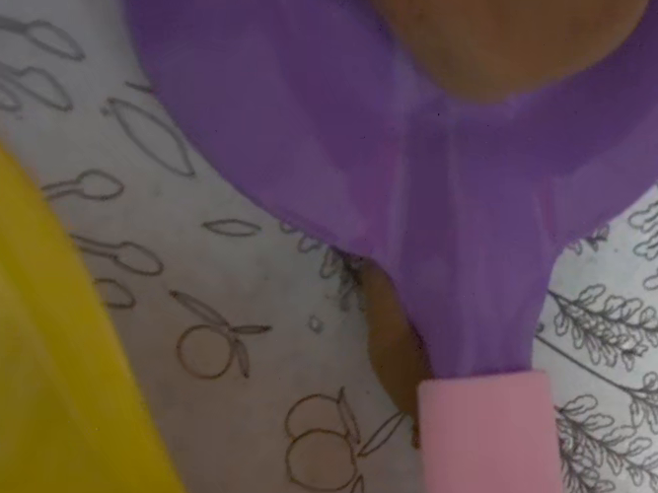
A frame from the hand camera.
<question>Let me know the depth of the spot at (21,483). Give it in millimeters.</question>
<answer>About 88mm.</answer>
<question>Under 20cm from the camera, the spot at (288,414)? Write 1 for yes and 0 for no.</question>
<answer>1</answer>
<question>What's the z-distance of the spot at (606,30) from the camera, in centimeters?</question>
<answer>About 7.7cm.</answer>
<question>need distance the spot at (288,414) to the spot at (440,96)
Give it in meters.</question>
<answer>About 0.045m.</answer>
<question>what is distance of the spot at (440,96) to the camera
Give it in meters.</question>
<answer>About 0.085m.</answer>
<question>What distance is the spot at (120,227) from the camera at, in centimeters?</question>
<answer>About 10.0cm.</answer>
